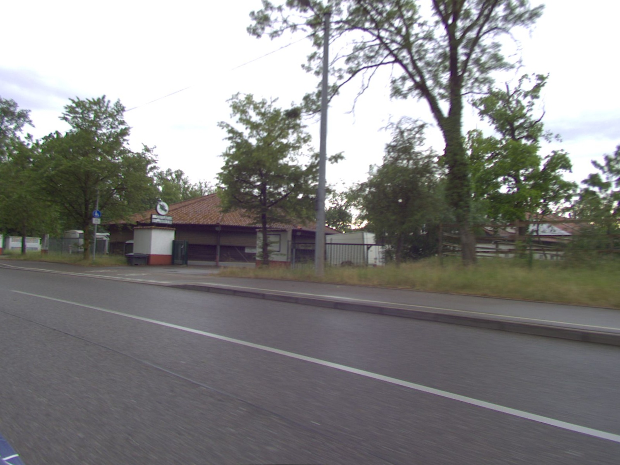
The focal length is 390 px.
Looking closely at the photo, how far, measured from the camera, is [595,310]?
717 cm

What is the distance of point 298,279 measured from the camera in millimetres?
12475

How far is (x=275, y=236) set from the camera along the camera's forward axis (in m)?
17.7

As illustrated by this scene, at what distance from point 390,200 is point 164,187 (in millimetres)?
67066

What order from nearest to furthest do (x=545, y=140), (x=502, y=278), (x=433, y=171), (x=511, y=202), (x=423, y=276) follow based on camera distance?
(x=502, y=278) < (x=423, y=276) < (x=433, y=171) < (x=511, y=202) < (x=545, y=140)

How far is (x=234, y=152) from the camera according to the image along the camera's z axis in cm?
1564

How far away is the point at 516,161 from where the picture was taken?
2867 centimetres

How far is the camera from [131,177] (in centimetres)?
2248

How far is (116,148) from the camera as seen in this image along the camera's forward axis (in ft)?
70.1

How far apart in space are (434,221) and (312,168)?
4.89 m

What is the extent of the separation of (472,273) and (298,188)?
7.16 m

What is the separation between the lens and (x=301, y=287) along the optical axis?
989 cm

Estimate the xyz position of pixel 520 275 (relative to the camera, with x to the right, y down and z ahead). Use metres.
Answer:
(5.14, 1.03, 9.84)

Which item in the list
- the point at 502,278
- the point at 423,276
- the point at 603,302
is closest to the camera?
the point at 603,302

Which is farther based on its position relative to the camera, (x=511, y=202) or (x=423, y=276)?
(x=511, y=202)

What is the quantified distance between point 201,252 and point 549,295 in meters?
21.1

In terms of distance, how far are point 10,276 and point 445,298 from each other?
15.4 metres

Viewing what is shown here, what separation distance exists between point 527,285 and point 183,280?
9.84 m

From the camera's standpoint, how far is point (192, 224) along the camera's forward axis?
2504cm

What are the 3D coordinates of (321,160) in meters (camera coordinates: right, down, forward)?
(0.44, -2.74, 15.14)

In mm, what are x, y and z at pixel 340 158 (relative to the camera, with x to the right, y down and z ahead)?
(1150, -2769, 14938)

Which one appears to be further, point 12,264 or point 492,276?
point 12,264

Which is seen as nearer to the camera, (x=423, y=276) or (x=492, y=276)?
(x=492, y=276)
